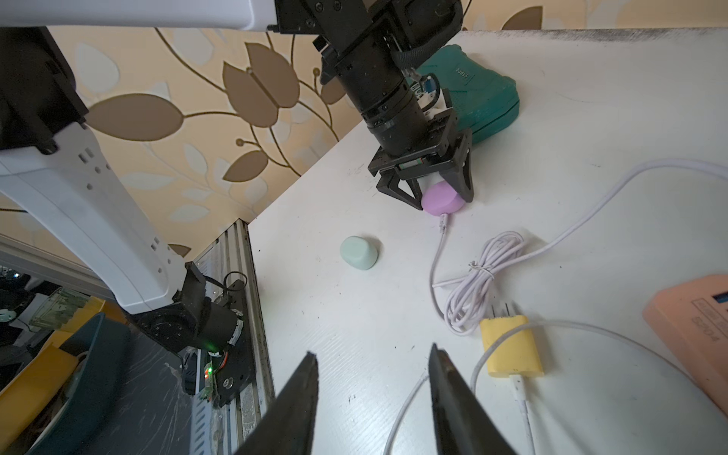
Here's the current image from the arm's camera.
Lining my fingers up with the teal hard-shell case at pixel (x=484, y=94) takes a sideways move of 6 inches to the right.
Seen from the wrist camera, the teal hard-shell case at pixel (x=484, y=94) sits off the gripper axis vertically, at 3 inches up.
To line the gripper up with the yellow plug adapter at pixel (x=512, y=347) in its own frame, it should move 5 inches to the right and 4 inches down.
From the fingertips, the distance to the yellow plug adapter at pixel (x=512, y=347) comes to 7 inches.
